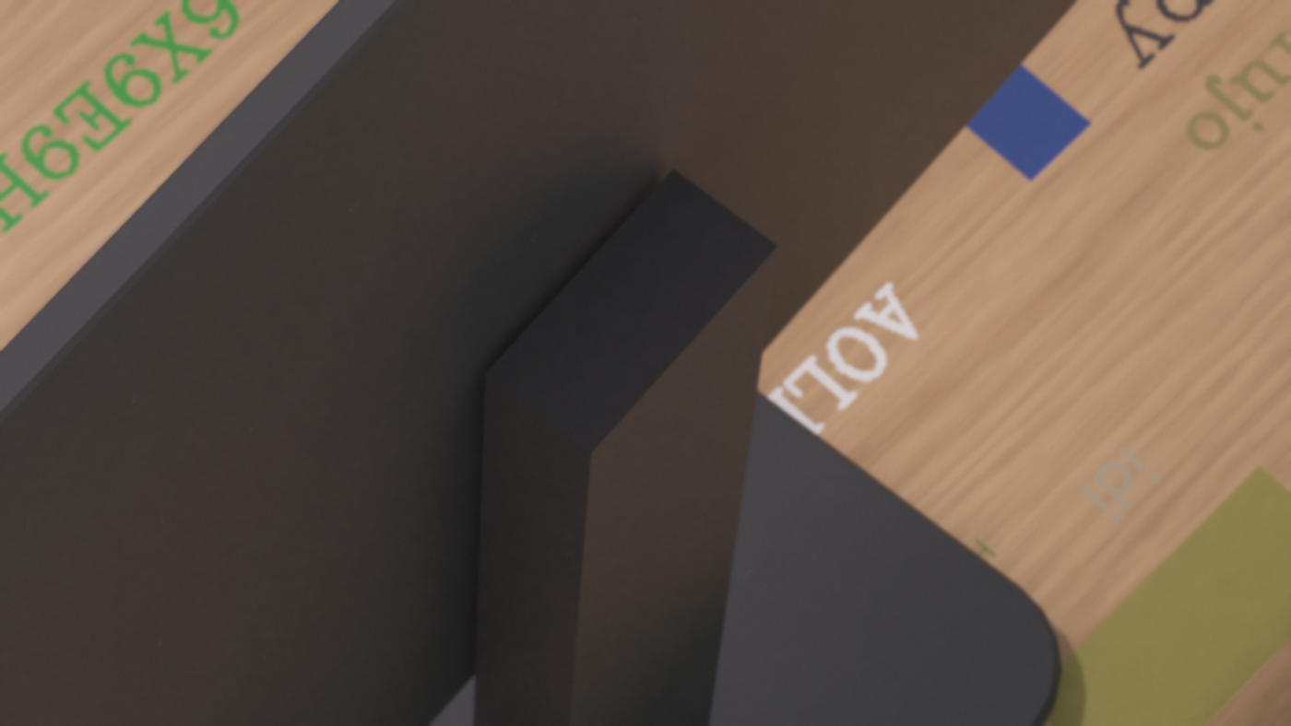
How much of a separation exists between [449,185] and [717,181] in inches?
5.87

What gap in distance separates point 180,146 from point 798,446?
0.17m

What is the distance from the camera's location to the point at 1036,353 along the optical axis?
132.4 cm

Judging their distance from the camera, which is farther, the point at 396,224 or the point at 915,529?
the point at 915,529

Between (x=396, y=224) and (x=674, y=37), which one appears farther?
(x=674, y=37)

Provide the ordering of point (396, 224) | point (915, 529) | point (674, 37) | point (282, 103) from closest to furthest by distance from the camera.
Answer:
point (282, 103), point (396, 224), point (674, 37), point (915, 529)

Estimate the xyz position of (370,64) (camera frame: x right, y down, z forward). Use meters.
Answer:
(-0.043, -0.046, 0.851)

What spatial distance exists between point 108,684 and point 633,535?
16.0cm

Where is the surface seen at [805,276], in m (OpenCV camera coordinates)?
(0.034, -0.018, 1.173)

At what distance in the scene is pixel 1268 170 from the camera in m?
1.35

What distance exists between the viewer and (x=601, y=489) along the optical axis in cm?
102.5

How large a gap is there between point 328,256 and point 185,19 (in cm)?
46.9

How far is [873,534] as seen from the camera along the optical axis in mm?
1291

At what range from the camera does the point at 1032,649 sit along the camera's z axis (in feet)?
4.20

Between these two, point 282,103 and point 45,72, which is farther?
point 45,72

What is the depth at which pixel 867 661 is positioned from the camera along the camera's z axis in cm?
127.8

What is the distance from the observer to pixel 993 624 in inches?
50.51

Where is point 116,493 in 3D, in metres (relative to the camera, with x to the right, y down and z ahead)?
(-0.085, 0.021, 0.879)

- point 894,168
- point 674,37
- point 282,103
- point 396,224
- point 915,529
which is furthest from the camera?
point 915,529

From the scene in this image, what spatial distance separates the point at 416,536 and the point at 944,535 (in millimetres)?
273

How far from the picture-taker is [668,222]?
1022mm

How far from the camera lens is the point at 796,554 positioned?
1.29 metres

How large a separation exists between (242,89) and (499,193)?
0.40 metres
